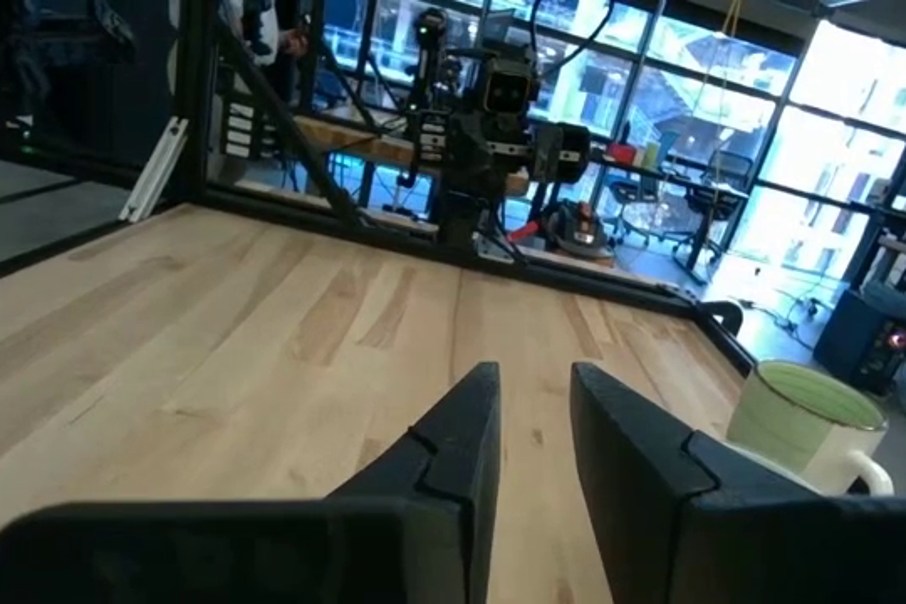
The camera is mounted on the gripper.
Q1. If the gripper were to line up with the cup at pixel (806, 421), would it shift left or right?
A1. right

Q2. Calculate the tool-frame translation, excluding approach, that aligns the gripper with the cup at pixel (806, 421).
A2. right 185 millimeters, then down 137 millimeters

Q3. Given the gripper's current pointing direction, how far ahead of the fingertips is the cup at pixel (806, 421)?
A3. 198 millimeters

